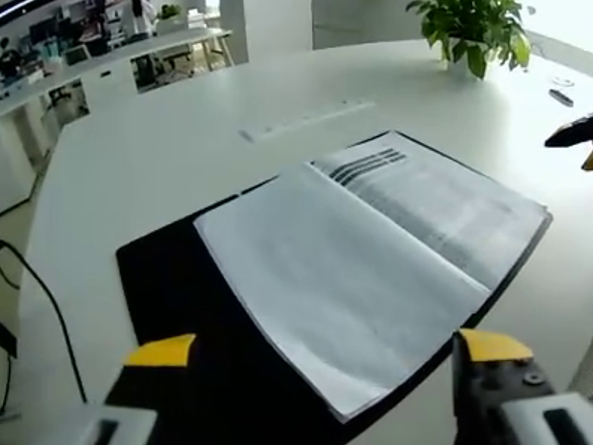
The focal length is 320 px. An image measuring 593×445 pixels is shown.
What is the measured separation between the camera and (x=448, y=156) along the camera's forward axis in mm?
453

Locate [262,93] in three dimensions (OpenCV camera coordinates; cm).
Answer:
(-9.0, -31.8, 73.4)

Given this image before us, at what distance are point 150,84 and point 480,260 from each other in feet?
14.774

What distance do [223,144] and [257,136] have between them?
63mm

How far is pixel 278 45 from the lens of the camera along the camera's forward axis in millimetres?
2677

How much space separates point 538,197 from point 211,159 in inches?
20.40

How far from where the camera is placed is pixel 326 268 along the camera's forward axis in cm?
31.1

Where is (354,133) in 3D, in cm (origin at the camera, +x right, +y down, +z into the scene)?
(10.1, -15.5, 53.0)

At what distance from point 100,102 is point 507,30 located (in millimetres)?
2371

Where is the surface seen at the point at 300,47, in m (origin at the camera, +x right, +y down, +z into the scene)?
(0.015, -1.749, 2.808)

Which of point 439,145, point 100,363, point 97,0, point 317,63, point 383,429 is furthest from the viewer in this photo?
point 97,0

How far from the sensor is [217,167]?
1.578 feet

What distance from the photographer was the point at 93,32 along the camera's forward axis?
3257 millimetres

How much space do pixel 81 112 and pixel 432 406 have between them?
4.733 metres

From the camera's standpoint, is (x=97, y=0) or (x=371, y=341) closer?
(x=371, y=341)

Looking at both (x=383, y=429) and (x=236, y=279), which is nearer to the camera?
(x=383, y=429)

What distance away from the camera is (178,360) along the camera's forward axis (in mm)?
90

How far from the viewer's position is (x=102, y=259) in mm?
347

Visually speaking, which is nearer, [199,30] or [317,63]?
[317,63]

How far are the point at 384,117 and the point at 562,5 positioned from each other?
2212 millimetres

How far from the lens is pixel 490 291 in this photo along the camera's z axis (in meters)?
0.258

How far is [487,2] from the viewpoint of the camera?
596 mm

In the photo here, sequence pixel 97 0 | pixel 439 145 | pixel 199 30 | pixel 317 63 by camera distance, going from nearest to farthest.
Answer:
pixel 439 145, pixel 317 63, pixel 199 30, pixel 97 0
